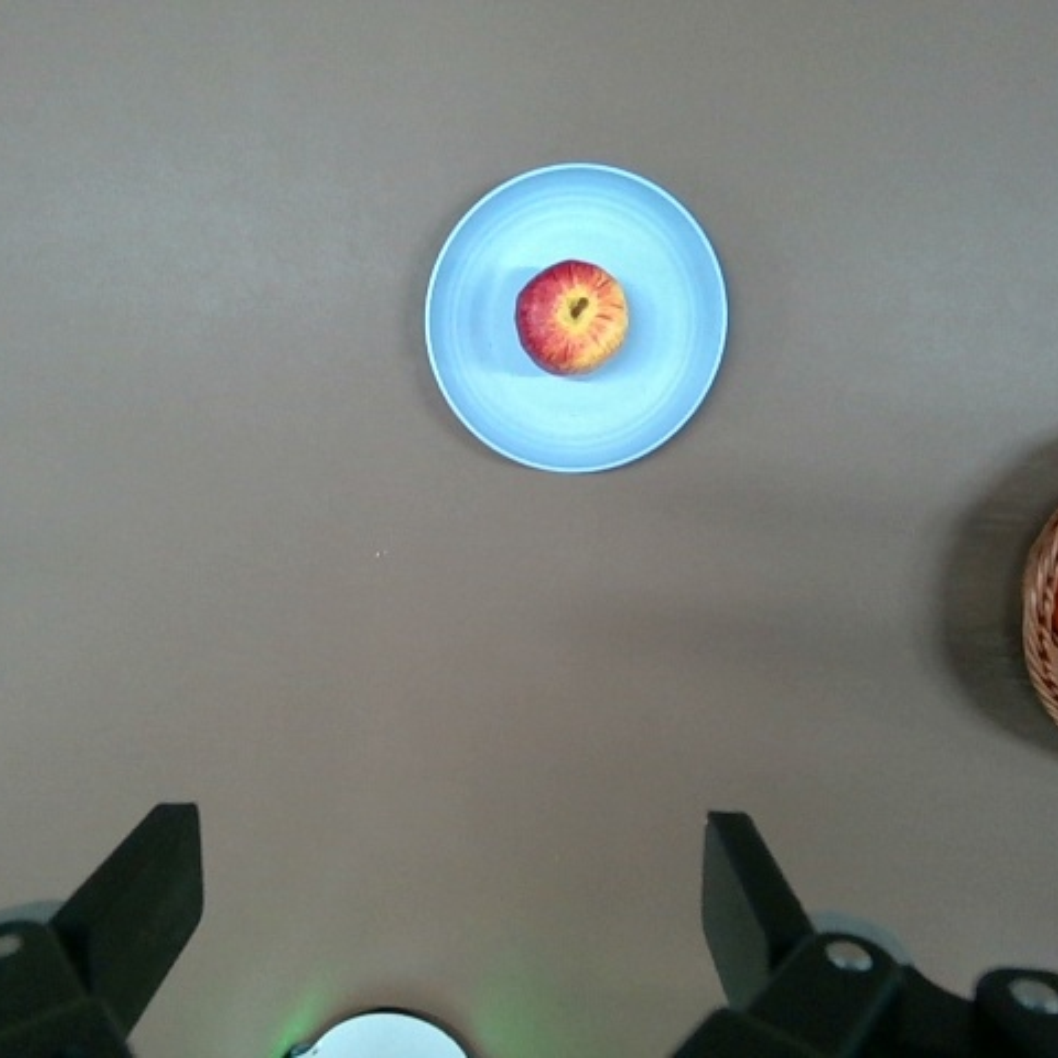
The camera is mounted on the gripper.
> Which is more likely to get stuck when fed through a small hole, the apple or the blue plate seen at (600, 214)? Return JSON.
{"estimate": "the blue plate"}
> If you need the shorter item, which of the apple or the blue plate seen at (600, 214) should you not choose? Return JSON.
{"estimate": "the blue plate"}
